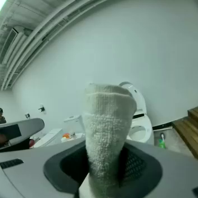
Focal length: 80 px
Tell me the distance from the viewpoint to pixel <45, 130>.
approx. 238.6 centimeters
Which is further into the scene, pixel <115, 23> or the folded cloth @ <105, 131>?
pixel <115, 23>
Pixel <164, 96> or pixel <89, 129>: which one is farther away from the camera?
pixel <164, 96>
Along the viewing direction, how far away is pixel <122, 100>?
approx. 7.6 centimeters
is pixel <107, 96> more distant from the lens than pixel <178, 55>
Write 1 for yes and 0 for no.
0
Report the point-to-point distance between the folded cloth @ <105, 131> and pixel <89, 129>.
approx. 1.6 centimeters
